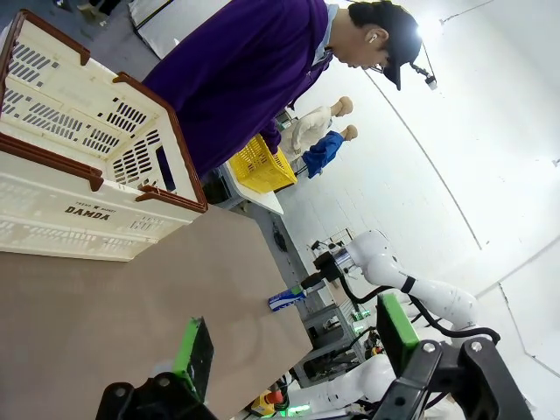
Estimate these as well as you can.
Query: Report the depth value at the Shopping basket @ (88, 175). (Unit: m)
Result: Roughly 0.289 meters.
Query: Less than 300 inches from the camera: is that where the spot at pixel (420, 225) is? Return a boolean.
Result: True
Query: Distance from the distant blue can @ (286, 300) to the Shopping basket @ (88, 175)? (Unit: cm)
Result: Somewhere around 76.7 centimeters.
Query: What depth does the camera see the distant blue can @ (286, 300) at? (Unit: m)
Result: Roughly 0.957 meters.
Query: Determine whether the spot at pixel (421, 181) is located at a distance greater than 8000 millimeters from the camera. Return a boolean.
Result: False
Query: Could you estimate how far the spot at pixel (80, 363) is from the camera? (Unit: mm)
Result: The spot at pixel (80, 363) sits about 351 millimeters away.
